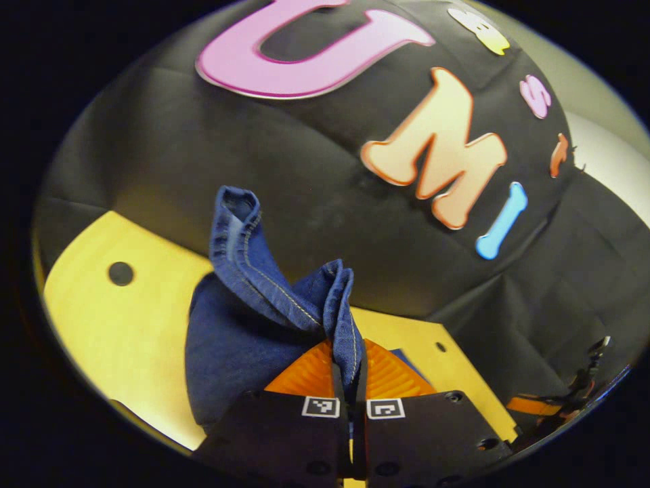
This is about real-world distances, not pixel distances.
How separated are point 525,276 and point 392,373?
31.23 inches

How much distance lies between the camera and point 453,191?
36.4 centimetres

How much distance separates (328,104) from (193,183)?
0.838 feet

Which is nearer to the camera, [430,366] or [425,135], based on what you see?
[425,135]

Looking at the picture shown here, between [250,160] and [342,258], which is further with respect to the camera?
[342,258]

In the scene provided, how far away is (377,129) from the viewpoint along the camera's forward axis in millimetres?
281

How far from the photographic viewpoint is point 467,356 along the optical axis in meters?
0.606

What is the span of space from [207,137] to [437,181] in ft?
1.332

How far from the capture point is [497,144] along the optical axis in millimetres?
299

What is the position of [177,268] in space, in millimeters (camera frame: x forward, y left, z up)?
(373, 309, -53)

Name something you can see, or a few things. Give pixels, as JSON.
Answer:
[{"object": "jeans", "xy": [247, 318]}, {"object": "stitched cuff", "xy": [237, 224]}]

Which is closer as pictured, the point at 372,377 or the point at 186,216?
the point at 372,377

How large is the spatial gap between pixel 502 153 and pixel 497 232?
0.256 m

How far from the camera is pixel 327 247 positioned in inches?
16.49

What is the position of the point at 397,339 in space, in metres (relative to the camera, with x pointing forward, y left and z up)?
(0.558, -0.207, -0.322)

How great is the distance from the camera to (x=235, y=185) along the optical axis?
0.321 meters

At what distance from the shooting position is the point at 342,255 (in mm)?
436

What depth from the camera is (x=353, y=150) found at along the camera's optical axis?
0.302m
